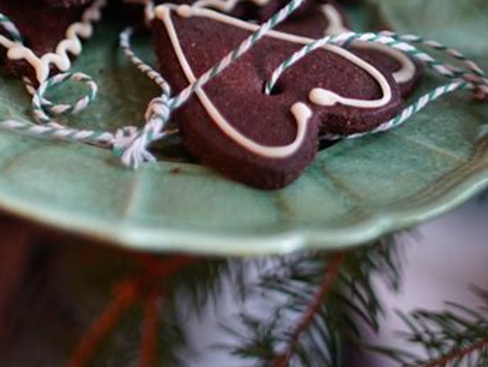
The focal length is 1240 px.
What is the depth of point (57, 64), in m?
0.34
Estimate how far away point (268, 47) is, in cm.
34.0
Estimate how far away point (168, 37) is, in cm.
34.6
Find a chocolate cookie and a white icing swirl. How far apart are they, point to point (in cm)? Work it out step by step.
Chocolate cookie: at (261, 116), depth ≈ 31.3 cm
White icing swirl: at (298, 109), depth ≈ 31.2 cm
Gap in the image plane ≈ 0.9 cm
Depth gap = 31.3 − 31.2 = 0.1 cm
Straight-line distance = √(gap in the image plane² + depth gap²) = √(0.9² + 0.1²) = 0.9 cm
